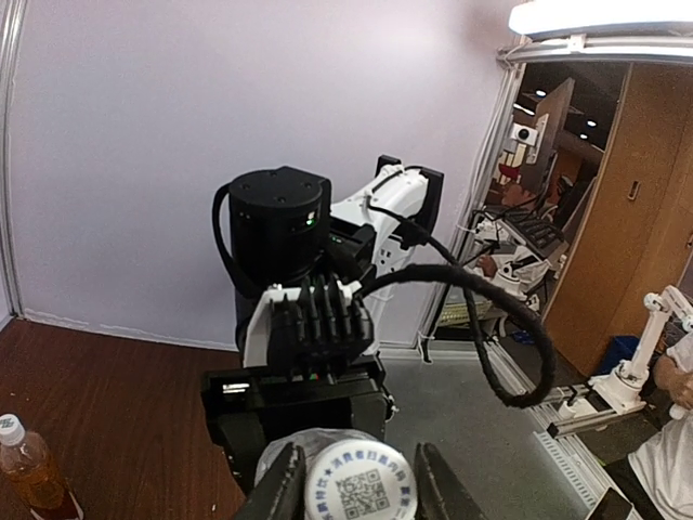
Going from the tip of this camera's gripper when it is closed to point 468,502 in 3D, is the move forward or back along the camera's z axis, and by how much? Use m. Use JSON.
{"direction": "back", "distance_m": 0.031}

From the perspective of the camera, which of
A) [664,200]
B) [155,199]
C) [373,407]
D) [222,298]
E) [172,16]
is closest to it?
[373,407]

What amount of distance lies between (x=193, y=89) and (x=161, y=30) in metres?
0.133

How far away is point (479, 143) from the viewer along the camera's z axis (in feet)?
2.335

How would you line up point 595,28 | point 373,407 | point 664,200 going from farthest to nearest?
1. point 664,200
2. point 595,28
3. point 373,407

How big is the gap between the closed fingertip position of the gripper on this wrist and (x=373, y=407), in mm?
82

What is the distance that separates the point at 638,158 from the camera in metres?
2.045

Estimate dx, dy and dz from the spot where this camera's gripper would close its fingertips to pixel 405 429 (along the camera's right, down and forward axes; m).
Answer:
(0.092, 0.243, 0.543)

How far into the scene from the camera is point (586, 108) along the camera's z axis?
3.531 meters

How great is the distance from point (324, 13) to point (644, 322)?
9.450ft

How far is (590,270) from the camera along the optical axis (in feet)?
8.160

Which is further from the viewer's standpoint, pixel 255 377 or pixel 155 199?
pixel 155 199

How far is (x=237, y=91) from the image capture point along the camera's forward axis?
22.52 inches

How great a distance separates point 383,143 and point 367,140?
33mm

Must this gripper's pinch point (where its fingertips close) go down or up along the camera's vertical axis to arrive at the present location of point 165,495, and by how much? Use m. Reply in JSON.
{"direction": "down", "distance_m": 0.257}

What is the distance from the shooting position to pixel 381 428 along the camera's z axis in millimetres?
170

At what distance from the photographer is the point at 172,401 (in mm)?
551

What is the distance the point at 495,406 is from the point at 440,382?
0.142 meters

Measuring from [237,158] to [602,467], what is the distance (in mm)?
991

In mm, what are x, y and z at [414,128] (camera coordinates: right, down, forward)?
(114, -279, 671)

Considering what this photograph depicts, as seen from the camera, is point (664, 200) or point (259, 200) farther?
point (664, 200)

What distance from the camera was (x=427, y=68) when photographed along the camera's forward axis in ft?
2.045

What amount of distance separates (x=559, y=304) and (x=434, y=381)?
8.305 ft

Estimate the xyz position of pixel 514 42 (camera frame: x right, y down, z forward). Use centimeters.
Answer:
(33.3, -47.9, 61.3)

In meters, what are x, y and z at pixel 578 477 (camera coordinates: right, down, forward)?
(0.457, 0.422, 0.570)

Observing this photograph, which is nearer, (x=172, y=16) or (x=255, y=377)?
(x=255, y=377)

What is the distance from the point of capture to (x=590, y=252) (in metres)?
2.497
